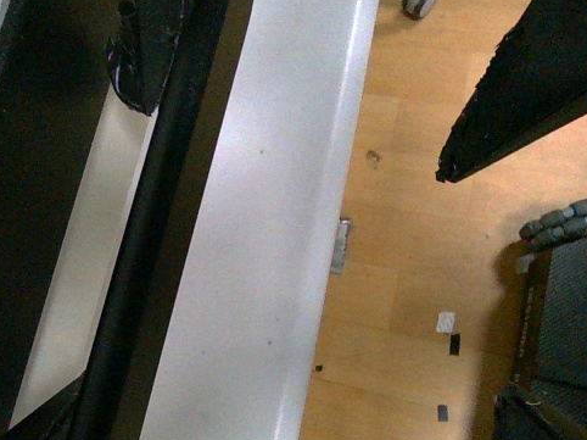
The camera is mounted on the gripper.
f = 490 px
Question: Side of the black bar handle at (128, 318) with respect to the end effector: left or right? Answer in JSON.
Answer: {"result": "left"}

